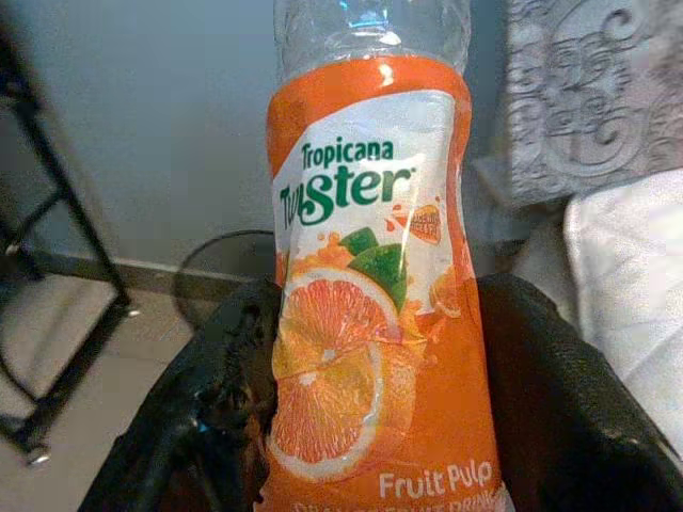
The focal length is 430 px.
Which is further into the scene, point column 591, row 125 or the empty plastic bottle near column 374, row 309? point column 591, row 125
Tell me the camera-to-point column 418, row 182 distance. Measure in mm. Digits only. 79
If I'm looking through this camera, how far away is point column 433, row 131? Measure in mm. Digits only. 81
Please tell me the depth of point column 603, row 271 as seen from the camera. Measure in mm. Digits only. 367
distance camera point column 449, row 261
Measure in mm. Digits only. 80
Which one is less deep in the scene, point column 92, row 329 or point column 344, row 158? point column 344, row 158
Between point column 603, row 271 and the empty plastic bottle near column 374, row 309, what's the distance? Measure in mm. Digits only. 365
